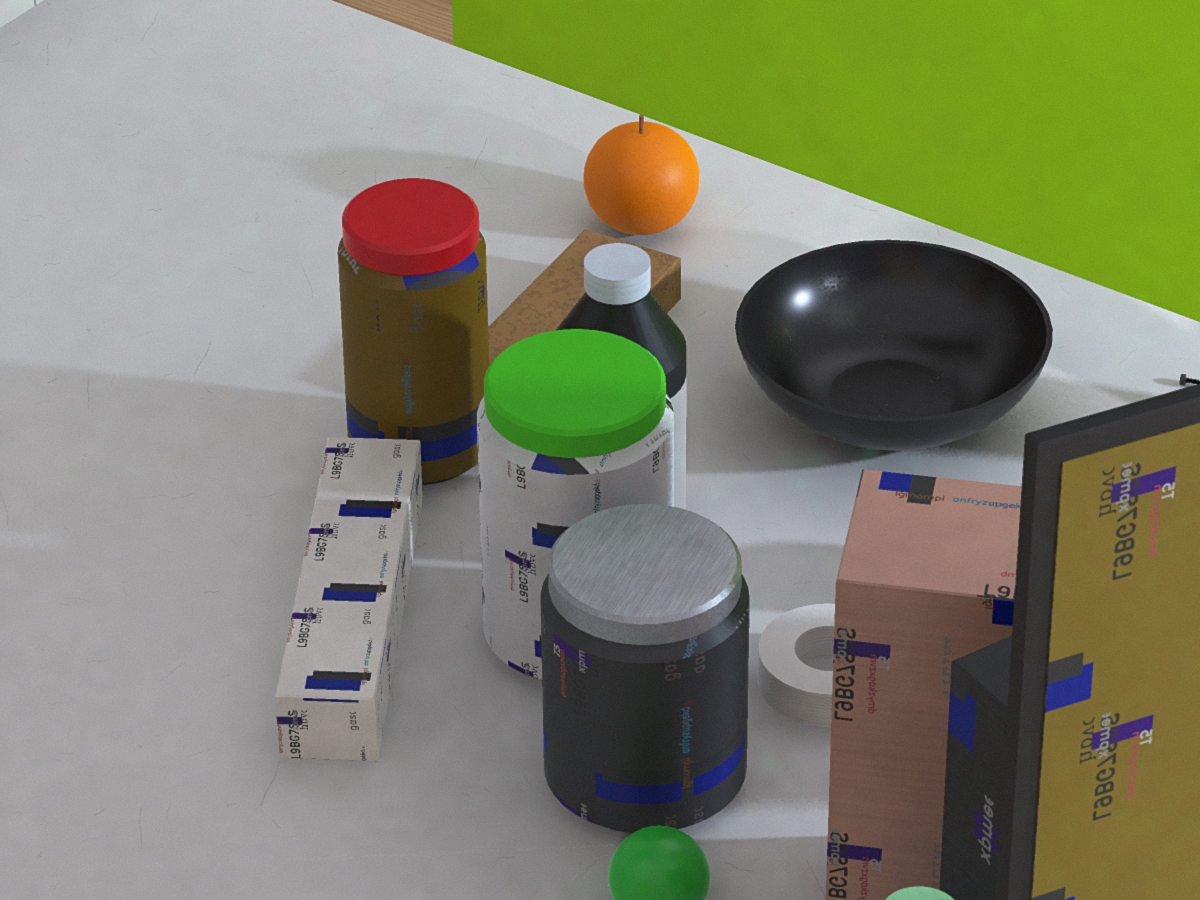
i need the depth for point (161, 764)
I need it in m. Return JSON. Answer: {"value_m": 1.86}
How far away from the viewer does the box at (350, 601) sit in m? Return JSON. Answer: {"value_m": 1.89}
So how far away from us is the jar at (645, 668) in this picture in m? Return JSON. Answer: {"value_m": 1.76}
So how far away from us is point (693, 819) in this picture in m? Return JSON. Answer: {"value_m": 1.81}
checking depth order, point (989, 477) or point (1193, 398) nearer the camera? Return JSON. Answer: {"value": "point (1193, 398)"}
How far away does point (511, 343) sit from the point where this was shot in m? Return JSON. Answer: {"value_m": 2.07}
